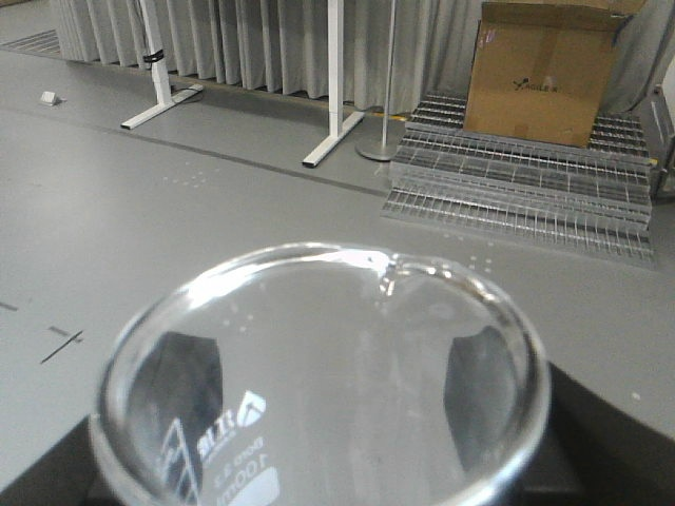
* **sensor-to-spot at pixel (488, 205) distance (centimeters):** 207
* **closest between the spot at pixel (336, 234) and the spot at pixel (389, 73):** spot at pixel (336, 234)
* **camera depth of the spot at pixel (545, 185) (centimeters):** 204
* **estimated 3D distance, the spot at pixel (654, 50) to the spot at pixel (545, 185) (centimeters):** 87
